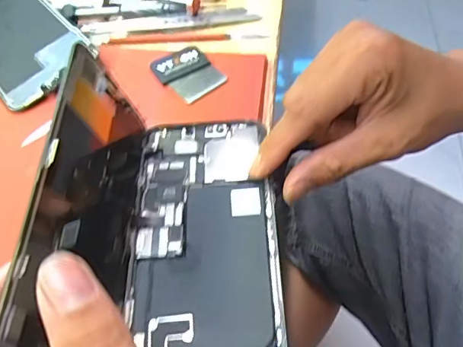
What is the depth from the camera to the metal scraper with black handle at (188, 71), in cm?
31.8
